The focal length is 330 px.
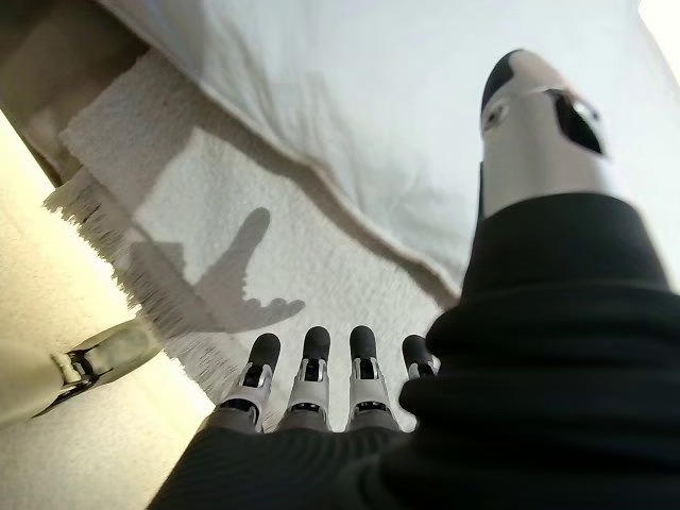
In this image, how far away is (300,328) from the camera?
26.9 cm

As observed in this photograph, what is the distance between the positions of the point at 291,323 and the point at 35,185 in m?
0.433

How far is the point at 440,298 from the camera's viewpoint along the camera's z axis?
10.15 inches

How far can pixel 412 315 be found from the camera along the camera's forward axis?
10.25 inches

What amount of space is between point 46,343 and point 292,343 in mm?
368

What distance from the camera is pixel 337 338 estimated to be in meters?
0.267

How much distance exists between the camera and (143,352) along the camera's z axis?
17.76 inches

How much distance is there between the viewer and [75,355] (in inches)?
16.76

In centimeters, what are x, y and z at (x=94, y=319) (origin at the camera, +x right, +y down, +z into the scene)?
(-33.2, 7.8, 44.7)

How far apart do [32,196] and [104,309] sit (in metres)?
0.177

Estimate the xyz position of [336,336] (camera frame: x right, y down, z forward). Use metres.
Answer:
(-0.002, 0.061, 0.267)

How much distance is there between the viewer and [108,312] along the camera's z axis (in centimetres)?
45.7

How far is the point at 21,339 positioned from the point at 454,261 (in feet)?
1.686

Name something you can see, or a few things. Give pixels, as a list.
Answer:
- white textured blanket [244, 255]

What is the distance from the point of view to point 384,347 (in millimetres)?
266

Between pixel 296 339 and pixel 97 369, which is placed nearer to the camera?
pixel 296 339
